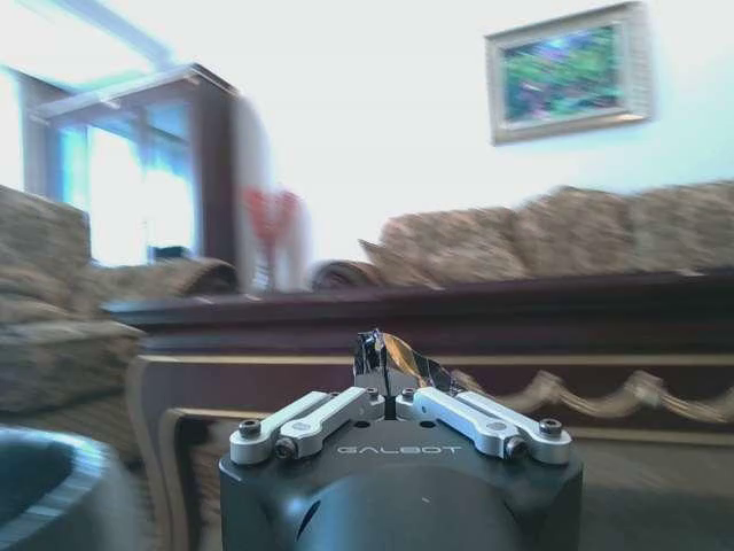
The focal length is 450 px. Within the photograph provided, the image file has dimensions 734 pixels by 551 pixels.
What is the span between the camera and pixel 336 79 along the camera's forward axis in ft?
10.048

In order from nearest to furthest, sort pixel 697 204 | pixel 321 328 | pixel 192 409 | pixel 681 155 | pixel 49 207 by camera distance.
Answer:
pixel 321 328, pixel 192 409, pixel 49 207, pixel 697 204, pixel 681 155

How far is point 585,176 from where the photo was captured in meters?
2.498

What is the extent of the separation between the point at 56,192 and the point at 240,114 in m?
1.574

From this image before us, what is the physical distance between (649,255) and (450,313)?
1912 millimetres

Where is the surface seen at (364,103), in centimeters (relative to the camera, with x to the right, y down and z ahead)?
(1.6, -116.8, 298.6)

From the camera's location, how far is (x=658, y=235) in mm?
2067

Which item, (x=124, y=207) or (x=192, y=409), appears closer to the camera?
(x=192, y=409)

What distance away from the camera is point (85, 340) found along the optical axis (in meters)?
1.146

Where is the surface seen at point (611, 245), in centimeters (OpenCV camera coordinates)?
(120.8, -16.5, 215.6)

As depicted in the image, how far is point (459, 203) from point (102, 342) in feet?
6.913

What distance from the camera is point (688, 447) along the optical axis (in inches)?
20.45

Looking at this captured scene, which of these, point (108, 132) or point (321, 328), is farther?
point (108, 132)

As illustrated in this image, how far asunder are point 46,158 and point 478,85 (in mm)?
3329

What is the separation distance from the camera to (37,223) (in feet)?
5.626

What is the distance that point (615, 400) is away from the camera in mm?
553

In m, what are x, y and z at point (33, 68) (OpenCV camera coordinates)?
(-2.498, -1.607, 3.391)

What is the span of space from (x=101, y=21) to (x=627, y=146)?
11.600ft

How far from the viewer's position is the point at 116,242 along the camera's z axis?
3255mm

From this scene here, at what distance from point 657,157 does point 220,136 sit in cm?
272.6

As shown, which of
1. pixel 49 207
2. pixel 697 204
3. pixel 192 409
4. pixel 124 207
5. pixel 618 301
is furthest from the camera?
pixel 124 207

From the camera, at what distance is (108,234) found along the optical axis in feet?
10.721

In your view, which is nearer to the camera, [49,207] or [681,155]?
[49,207]
